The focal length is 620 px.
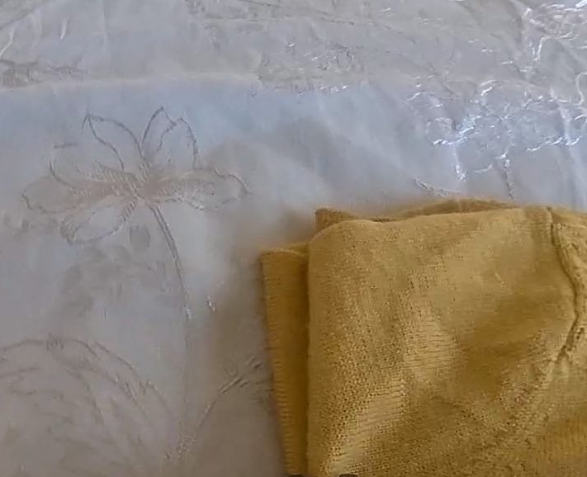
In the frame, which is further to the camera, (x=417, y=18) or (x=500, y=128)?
(x=417, y=18)

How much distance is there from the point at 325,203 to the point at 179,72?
0.316 ft

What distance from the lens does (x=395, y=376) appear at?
16.2 cm

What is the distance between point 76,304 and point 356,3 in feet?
0.735

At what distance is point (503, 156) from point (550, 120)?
4.4 centimetres

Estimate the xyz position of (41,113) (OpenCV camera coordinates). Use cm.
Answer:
(-10.3, -5.5, 23.8)

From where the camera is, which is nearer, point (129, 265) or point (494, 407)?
point (494, 407)

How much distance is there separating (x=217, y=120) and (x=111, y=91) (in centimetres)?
4.9

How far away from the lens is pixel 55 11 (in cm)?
29.3

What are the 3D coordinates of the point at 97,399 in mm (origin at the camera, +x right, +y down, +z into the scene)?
(-56, 43, 164)

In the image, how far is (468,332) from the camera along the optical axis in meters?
0.177

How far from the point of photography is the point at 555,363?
0.166 metres

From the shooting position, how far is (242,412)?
16.6 centimetres

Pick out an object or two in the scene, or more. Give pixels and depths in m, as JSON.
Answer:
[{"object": "white bedspread", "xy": [80, 128], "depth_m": 0.233}, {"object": "yellow sweater", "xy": [561, 394], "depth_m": 0.162}]

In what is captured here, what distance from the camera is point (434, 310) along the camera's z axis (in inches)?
7.03

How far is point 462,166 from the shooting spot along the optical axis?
238 millimetres

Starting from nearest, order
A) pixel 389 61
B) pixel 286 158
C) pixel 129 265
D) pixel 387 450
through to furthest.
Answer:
pixel 387 450 < pixel 129 265 < pixel 286 158 < pixel 389 61

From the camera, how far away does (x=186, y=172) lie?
0.724 ft
